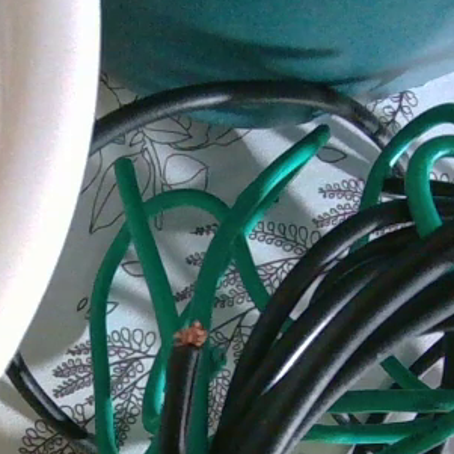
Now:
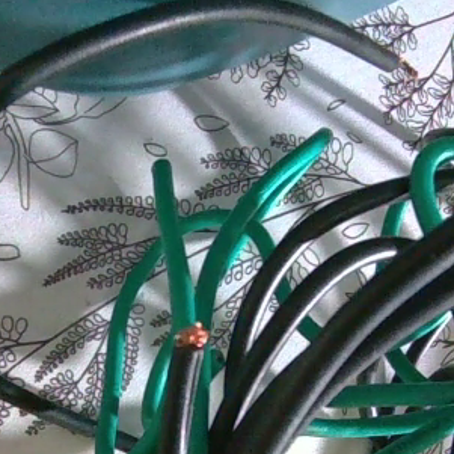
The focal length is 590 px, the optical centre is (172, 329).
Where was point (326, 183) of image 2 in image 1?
hidden
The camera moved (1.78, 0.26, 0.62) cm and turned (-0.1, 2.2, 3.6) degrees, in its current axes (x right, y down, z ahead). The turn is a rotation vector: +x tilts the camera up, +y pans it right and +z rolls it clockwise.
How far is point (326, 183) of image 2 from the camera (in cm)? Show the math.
In image 1: hidden, so can't triangulate
Depth by eye ≈ 12.1 cm
